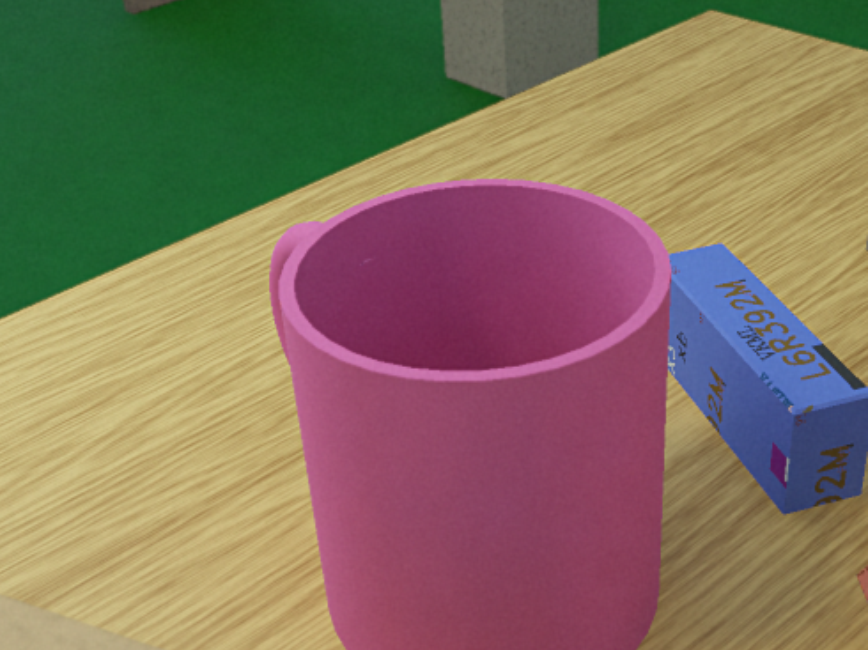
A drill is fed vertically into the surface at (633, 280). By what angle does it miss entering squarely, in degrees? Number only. 90
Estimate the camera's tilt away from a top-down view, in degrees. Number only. 57
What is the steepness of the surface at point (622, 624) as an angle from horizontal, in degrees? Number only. 90
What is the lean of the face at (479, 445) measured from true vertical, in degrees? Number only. 0
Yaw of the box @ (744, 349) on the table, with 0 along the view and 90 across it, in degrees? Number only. 14
